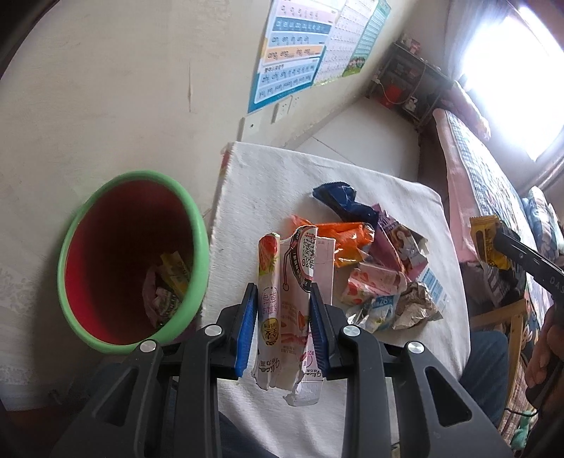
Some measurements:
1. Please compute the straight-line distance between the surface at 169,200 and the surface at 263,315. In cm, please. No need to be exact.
Approx. 24 cm
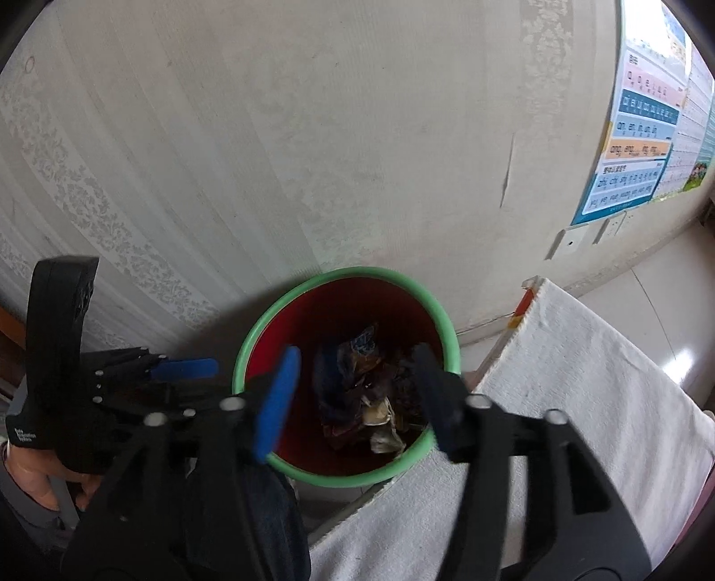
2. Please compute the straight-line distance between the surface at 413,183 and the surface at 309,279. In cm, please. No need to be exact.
Approx. 17 cm
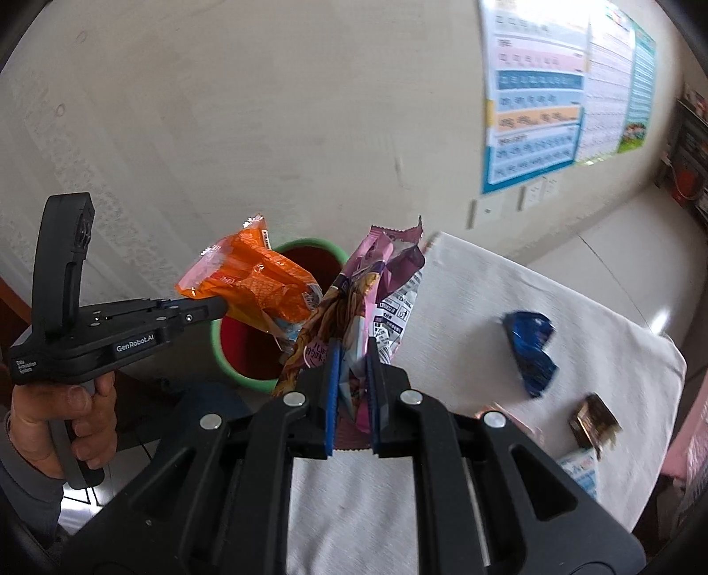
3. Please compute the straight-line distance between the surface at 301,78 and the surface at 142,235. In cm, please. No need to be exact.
Approx. 35 cm
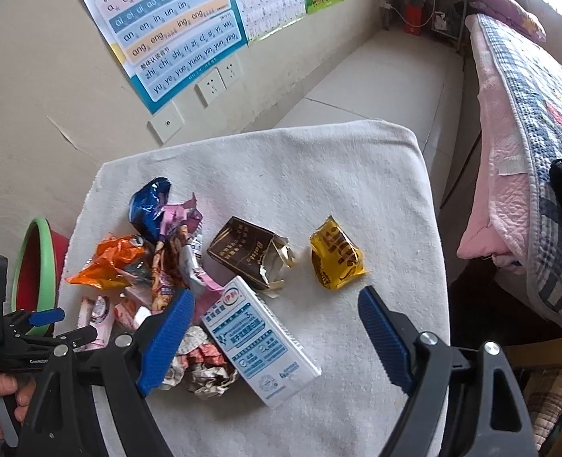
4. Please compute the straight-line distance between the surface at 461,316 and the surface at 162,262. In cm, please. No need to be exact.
Approx. 43 cm
